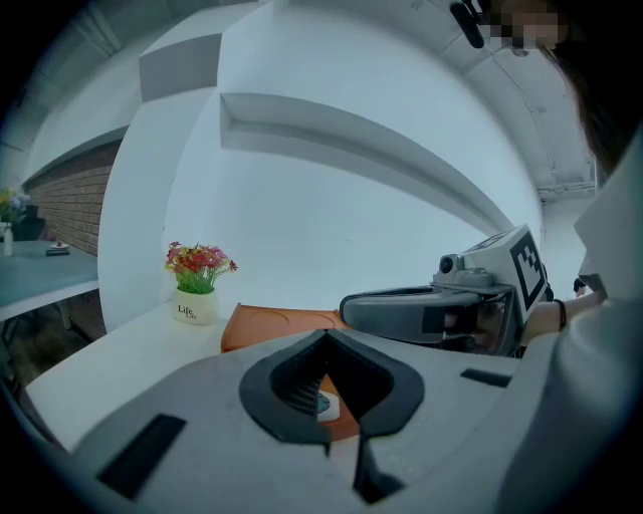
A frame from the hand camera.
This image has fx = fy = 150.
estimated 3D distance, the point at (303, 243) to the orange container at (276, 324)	352mm
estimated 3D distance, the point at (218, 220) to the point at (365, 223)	589mm
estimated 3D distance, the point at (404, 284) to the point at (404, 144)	648mm
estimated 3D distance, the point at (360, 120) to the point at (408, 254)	621mm
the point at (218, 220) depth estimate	501mm
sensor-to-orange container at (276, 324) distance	280mm
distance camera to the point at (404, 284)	698mm
